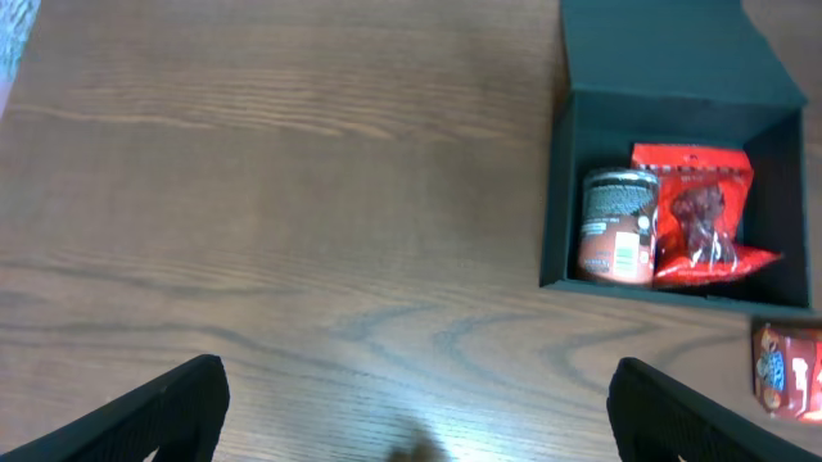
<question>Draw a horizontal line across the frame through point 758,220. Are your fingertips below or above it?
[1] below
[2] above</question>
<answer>1</answer>
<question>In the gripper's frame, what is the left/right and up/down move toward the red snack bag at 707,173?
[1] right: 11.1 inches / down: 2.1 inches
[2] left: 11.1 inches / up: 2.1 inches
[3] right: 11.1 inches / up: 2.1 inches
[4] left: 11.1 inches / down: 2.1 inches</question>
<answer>1</answer>
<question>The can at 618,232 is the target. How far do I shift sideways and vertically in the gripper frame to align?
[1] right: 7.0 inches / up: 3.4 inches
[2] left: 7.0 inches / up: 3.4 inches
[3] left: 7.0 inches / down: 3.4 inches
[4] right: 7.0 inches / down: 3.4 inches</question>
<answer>4</answer>
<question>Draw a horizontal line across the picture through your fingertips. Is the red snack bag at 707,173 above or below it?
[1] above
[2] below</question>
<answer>1</answer>
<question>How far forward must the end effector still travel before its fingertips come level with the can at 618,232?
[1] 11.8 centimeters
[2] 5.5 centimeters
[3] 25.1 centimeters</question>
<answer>3</answer>
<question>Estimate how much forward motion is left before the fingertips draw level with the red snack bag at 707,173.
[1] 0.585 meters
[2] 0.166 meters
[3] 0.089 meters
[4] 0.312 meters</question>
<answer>4</answer>
